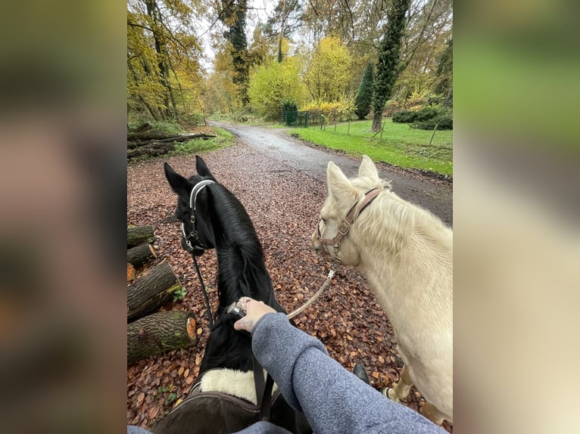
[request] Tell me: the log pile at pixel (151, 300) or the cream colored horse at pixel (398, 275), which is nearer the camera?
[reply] The cream colored horse.
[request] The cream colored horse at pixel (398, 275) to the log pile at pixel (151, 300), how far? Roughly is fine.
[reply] 1.7 m.
